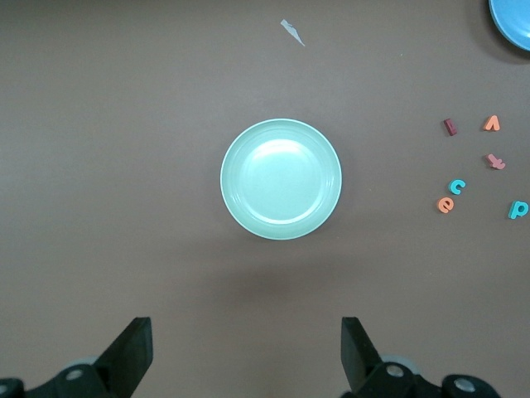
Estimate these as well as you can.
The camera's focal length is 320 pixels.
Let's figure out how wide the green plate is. 196 mm.
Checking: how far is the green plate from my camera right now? 537 mm.
